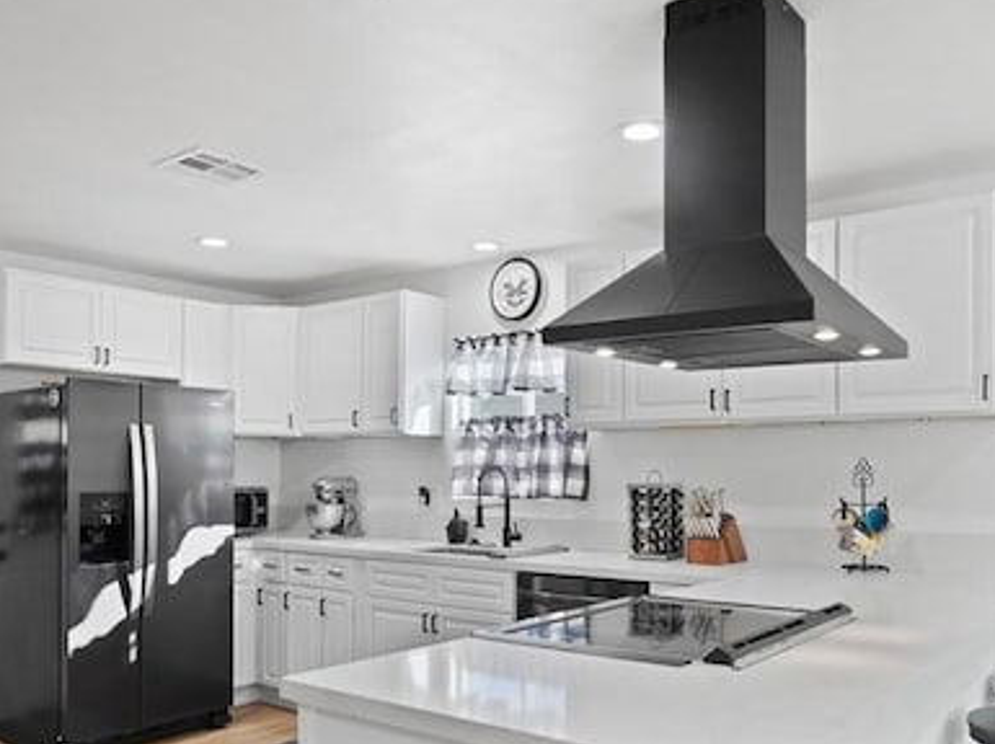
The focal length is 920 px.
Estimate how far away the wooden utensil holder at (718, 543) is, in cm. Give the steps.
Endpoints: (685, 546), (745, 546)
True span: about 25.2 cm
Apparent span = 745 - 685 = 60 px
Depth = focal length * true span / apparent span = 920 * 25.2 / 60 = 386.4 cm
